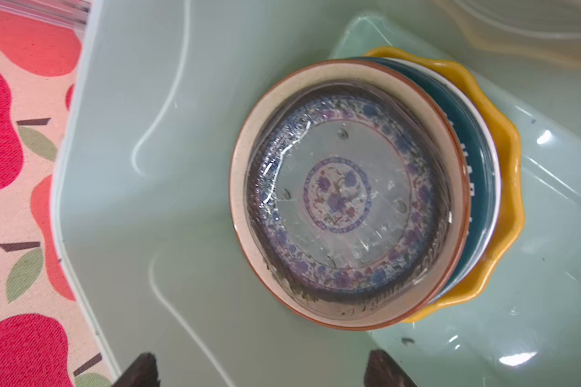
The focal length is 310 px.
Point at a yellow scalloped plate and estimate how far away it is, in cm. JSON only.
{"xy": [510, 220], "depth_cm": 18.9}
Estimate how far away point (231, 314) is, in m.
0.230
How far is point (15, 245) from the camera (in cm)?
40.6
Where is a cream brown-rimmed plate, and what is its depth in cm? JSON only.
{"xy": [349, 181], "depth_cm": 23.0}
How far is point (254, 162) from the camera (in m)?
0.263
